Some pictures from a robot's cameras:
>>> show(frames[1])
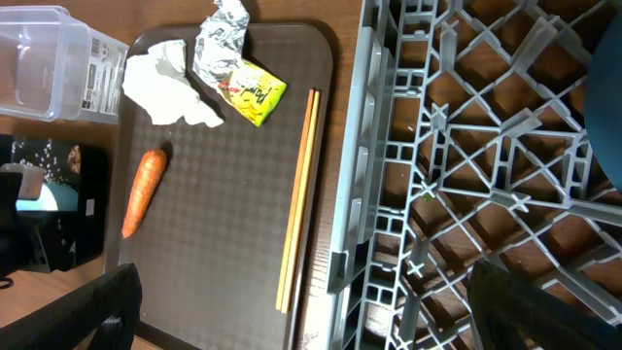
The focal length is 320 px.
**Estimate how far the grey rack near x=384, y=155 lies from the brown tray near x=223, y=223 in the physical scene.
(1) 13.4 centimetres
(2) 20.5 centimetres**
(2)

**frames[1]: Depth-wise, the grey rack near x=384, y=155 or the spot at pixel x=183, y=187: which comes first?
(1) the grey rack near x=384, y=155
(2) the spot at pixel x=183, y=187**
(1)

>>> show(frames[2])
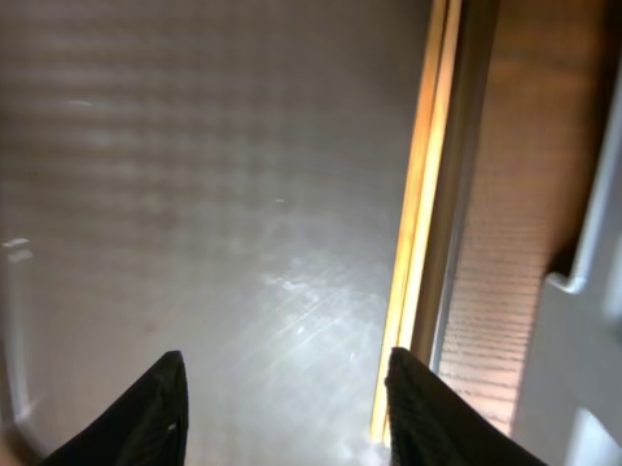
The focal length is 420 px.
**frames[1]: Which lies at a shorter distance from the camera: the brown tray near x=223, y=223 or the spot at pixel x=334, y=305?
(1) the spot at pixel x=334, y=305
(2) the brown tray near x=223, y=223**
(1)

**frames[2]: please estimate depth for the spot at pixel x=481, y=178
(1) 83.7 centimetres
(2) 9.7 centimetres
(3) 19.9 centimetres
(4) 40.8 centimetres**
(3)

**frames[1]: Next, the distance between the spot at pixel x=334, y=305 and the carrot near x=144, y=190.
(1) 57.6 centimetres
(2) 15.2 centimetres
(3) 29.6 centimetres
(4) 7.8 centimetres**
(3)

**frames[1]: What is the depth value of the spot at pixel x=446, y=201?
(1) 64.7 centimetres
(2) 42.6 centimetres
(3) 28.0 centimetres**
(3)

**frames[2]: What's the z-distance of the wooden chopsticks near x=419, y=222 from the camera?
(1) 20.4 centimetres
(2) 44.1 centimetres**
(1)

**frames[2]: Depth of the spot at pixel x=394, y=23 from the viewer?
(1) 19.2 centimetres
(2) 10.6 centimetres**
(1)

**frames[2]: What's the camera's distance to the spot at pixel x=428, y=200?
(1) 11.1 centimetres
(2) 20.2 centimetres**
(2)

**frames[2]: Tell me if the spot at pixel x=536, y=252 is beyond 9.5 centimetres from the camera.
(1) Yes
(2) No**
(1)

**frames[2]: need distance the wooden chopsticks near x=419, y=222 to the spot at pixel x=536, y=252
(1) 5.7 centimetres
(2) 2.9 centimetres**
(1)

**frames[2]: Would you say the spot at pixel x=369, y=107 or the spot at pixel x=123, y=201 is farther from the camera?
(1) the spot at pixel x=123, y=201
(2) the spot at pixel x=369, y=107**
(1)

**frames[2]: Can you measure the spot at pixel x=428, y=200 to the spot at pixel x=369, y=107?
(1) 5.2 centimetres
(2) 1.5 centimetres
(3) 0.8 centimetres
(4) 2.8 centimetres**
(1)

